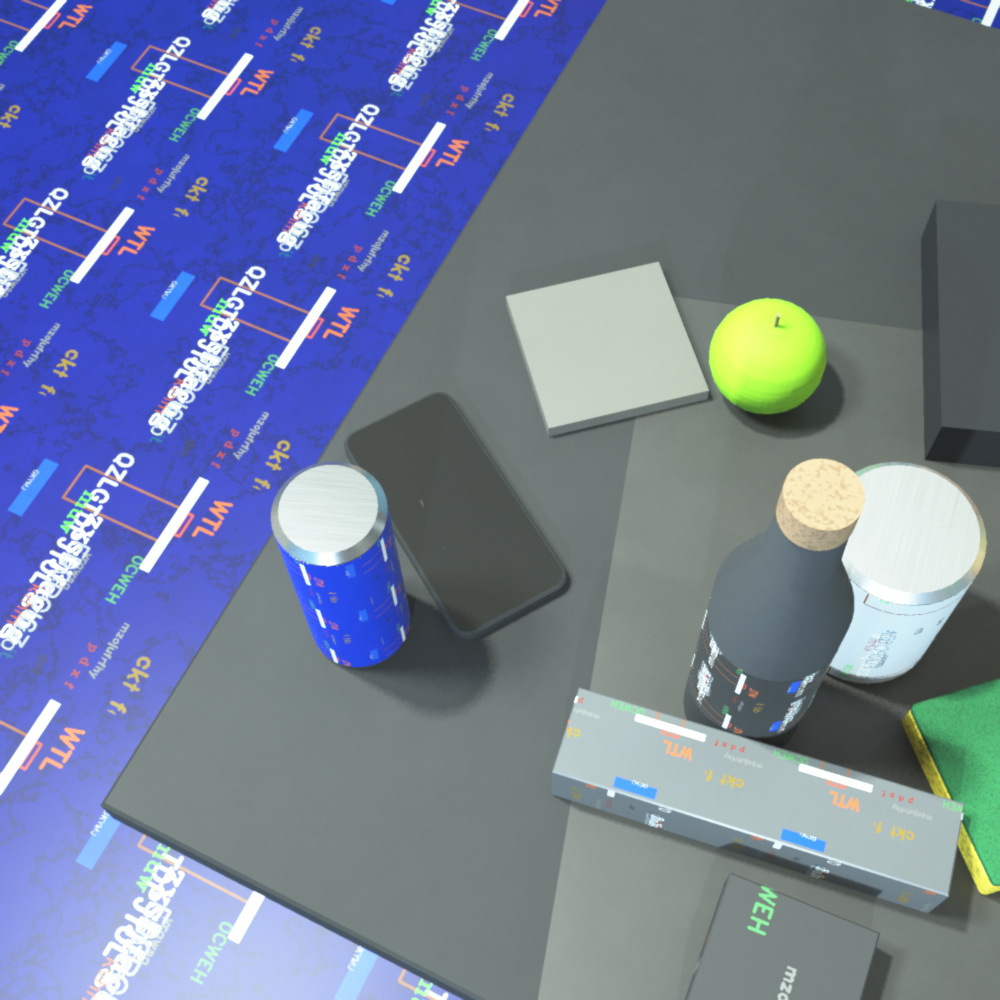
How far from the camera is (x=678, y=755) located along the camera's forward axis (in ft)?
2.16

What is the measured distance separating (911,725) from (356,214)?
1.44 m

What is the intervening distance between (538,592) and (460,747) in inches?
3.64

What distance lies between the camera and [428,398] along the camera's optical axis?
793 millimetres

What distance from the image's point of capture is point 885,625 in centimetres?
64.3

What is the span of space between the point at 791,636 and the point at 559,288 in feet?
1.08

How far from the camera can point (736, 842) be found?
2.163ft

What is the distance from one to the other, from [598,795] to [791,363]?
0.26 meters

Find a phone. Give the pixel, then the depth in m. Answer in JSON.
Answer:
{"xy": [457, 515], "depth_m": 0.757}

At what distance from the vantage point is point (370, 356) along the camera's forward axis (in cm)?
185.4

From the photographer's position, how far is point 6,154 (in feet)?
6.68

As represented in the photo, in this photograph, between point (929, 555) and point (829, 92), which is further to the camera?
point (829, 92)

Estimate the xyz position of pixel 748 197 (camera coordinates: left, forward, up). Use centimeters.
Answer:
(-15.7, 86.7, 19.1)

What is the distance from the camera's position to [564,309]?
818mm

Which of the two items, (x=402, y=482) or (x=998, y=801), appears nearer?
(x=998, y=801)

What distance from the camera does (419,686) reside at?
2.362 ft

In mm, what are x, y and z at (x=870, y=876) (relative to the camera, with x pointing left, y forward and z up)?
(-172, 637, -175)

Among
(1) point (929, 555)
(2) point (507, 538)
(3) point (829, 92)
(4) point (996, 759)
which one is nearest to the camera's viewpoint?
(1) point (929, 555)
